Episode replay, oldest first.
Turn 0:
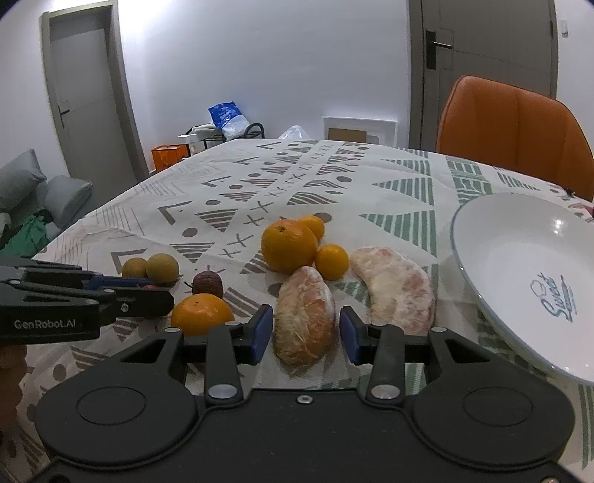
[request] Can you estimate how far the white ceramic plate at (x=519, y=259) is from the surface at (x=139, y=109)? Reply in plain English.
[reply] ~2.95 meters
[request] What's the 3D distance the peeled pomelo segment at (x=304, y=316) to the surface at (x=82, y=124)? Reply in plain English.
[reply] The distance is about 2.76 meters.
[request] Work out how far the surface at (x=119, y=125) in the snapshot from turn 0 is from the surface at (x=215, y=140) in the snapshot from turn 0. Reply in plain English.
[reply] About 1.22 meters, straight-line.
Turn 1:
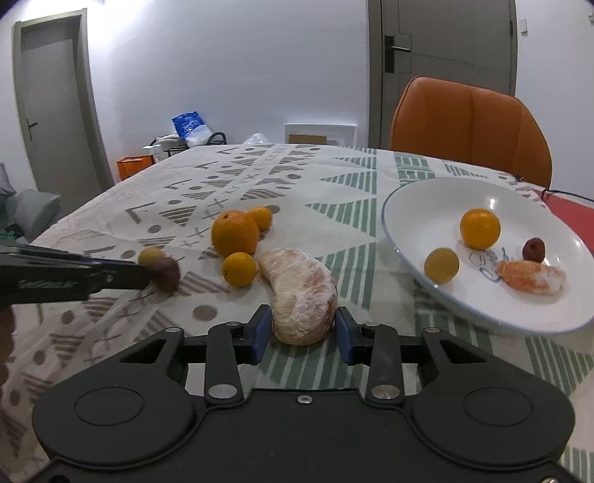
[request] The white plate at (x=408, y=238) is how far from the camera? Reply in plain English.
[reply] 0.21 meters.
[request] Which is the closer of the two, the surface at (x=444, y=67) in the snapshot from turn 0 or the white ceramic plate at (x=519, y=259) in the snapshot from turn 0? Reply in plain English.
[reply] Closer: the white ceramic plate at (x=519, y=259) in the snapshot from turn 0
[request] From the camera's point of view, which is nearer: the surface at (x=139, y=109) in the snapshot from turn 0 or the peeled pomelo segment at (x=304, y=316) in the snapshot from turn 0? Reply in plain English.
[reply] Should be the peeled pomelo segment at (x=304, y=316) in the snapshot from turn 0.
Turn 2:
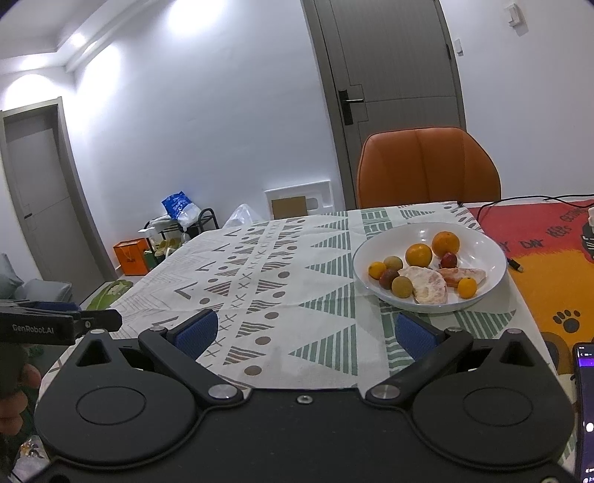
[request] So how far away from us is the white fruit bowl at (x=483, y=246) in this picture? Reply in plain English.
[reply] The camera is 0.34 meters from the white fruit bowl at (x=483, y=246).
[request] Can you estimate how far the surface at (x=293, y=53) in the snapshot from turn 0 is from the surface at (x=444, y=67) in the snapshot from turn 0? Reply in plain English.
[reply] 0.93 meters
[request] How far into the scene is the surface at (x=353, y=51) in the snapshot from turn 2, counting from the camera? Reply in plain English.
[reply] It's about 1.41 meters away.
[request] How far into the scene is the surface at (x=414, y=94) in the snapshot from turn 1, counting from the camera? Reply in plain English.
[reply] Estimated at 0.58 meters.
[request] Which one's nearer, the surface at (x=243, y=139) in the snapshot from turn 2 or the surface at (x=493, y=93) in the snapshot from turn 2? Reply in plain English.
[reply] The closer one is the surface at (x=493, y=93) in the snapshot from turn 2.
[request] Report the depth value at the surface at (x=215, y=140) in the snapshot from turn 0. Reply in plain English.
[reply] Its depth is about 1.89 meters.
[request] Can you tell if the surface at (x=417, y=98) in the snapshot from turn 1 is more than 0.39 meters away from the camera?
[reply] Yes.
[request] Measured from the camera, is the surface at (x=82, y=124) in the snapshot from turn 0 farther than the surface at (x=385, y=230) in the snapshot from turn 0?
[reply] Yes.
